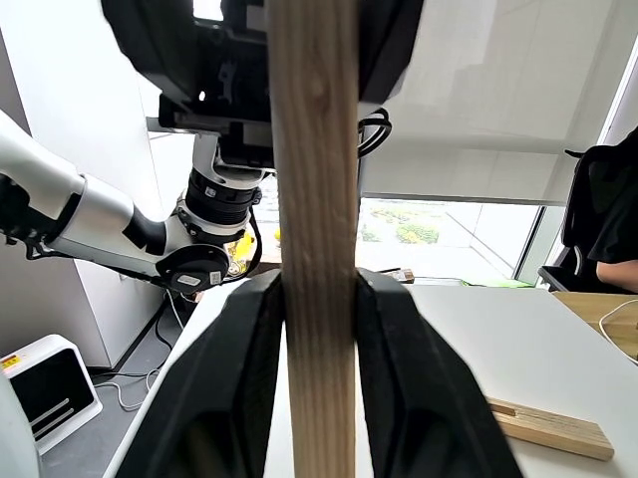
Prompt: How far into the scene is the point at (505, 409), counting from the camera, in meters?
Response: 0.359 m

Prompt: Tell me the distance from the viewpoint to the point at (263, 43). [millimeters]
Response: 118 mm

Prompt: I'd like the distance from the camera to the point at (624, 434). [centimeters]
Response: 35.4 cm

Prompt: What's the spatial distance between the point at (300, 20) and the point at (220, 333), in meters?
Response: 0.076 m

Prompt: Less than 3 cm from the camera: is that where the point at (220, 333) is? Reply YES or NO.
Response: NO

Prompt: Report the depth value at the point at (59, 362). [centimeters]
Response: 97.2 cm

